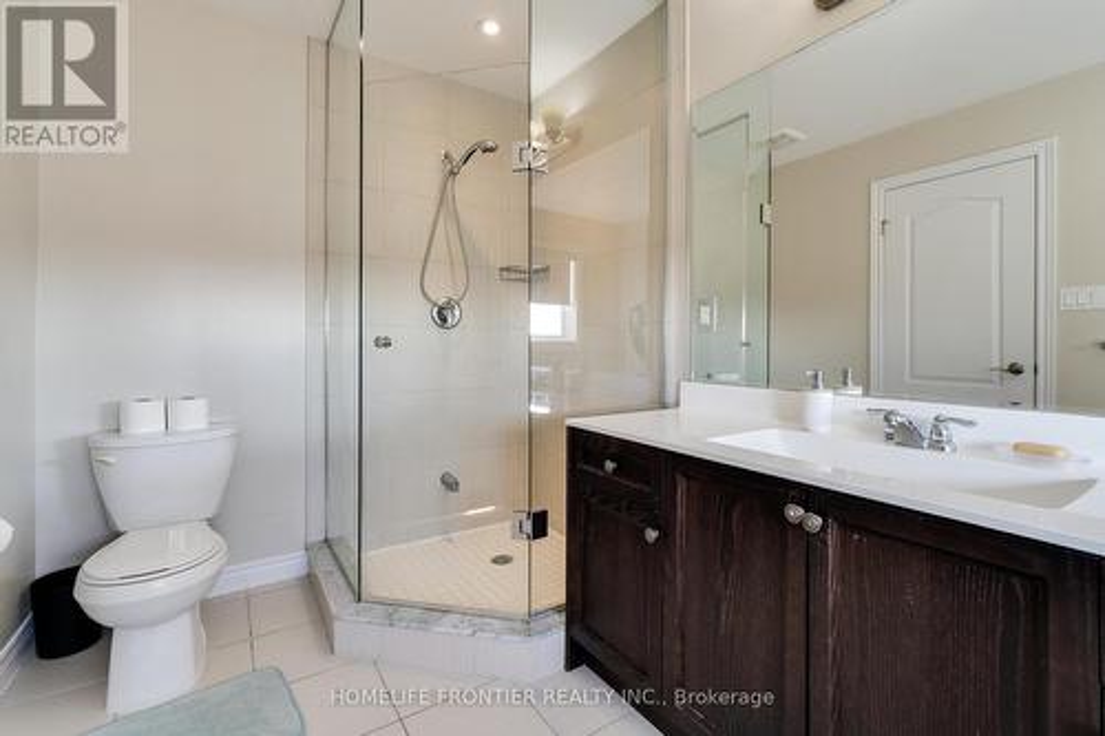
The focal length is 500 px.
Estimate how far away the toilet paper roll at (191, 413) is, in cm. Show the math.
Edge pixels: (167, 413), (210, 413)
True size ≈ 15.8 cm
Size in pixels = 210 − 167 = 43 px
Distance from the camera = focal length × true size ÷ size in pixels = 500 × 15.8 ÷ 43 = 183.7 cm
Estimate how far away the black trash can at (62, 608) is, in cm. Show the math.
Edge pixels: (47, 573), (74, 655)
True size ≈ 28.3 cm
Size in pixels = √((74 − 47)² + (655 − 573)²) = 86 px
Distance from the camera = focal length × true size ÷ size in pixels = 500 × 28.3 ÷ 86 = 164.5 cm
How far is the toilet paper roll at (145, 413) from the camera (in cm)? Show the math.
Edge pixels: (118, 415), (166, 416)
True size ≈ 17.0 cm
Size in pixels = √((166 − 118)² + (416 − 415)²) = 48 px
Distance from the camera = focal length × true size ÷ size in pixels = 500 × 17.0 ÷ 48 = 177.1 cm
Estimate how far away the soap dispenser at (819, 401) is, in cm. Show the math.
Edge pixels: (821, 370), (813, 431)
True size ≈ 16.7 cm
Size in pixels = √((821 − 813)² + (431 − 370)²) = 62 px
Distance from the camera = focal length × true size ÷ size in pixels = 500 × 16.7 ÷ 62 = 134.7 cm
